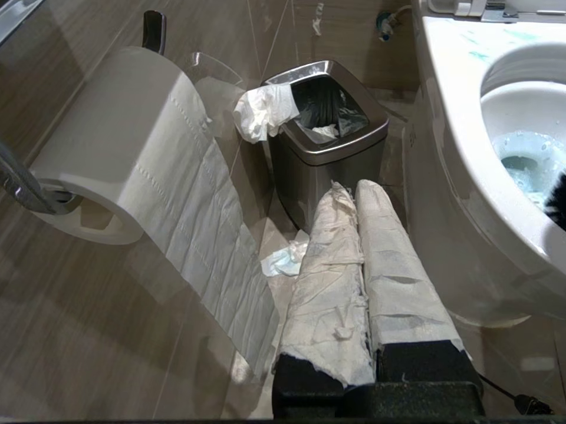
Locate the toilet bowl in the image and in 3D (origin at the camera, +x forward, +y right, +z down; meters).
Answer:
(469,194), at (0.435, 0.220, -0.021)

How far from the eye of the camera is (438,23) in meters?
0.603

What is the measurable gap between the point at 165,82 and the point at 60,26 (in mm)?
97

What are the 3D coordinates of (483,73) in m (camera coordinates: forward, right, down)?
(0.520, 0.282, -0.196)

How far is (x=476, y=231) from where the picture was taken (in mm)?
443

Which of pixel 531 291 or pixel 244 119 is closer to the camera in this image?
pixel 531 291

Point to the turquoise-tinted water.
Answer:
[523,164]

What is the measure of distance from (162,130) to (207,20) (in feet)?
1.021

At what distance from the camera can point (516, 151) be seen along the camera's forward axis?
25.04 inches

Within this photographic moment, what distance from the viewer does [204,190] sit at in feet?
0.973

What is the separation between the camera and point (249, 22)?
0.664 m

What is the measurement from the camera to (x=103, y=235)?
0.769 ft

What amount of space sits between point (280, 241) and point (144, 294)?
0.515 metres

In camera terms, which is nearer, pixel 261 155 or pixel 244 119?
pixel 244 119

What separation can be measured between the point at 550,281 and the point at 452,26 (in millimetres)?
425

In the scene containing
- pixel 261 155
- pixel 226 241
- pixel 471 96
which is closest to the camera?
pixel 226 241

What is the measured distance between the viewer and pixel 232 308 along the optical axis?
398 millimetres

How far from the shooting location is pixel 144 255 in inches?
15.99

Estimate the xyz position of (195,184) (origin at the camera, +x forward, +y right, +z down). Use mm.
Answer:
(280, -61, -20)
